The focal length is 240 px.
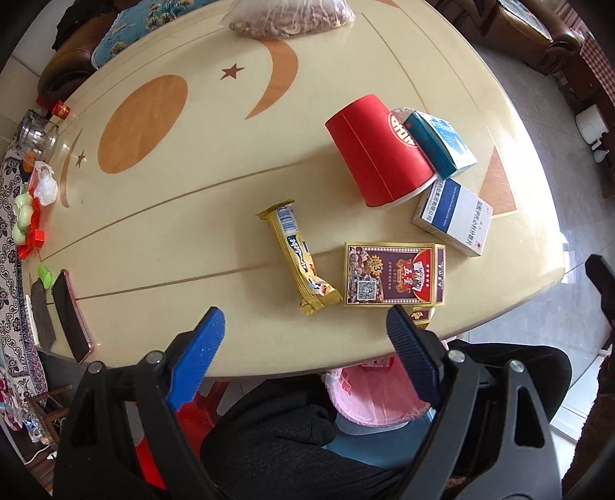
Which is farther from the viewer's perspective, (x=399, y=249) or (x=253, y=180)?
(x=253, y=180)

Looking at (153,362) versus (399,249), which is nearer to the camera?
(153,362)

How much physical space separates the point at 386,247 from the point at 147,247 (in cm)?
27.6

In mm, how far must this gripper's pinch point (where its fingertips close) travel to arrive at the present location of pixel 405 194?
111

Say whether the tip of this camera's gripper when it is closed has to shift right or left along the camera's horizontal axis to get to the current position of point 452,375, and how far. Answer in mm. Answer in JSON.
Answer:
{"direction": "right", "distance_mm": 51}

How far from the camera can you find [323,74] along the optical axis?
254mm

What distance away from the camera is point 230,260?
0.239m

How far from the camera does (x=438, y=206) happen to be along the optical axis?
207 mm

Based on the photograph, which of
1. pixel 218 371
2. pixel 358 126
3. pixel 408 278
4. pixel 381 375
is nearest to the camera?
pixel 358 126

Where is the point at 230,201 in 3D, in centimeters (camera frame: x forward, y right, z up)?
(24.5, -8.4, 5.0)

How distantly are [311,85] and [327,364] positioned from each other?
1.083 ft

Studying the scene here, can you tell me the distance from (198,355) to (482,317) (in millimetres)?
285

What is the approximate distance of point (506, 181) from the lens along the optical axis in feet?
0.737

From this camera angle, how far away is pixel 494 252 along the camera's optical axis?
21.9 centimetres

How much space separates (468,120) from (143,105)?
0.509 m

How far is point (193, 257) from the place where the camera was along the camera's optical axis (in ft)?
0.796

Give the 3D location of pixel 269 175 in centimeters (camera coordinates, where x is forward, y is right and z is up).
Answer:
(24.5, -4.1, 7.8)

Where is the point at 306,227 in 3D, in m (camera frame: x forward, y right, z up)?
(0.237, -0.001, 0.020)

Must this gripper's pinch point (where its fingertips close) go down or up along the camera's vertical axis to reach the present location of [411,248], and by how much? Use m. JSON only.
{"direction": "up", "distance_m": 0.034}

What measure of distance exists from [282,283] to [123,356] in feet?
0.896

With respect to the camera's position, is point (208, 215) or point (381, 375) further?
point (381, 375)

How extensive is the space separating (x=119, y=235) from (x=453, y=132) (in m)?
0.442

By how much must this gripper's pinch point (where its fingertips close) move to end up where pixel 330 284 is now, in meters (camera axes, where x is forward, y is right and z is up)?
(0.100, 0.023, -0.002)

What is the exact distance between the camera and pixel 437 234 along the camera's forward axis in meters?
0.215

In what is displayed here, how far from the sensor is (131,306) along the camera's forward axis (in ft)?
0.800

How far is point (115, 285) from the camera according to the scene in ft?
0.815

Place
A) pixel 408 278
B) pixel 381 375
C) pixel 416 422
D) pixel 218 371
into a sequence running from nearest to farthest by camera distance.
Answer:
pixel 408 278, pixel 218 371, pixel 416 422, pixel 381 375
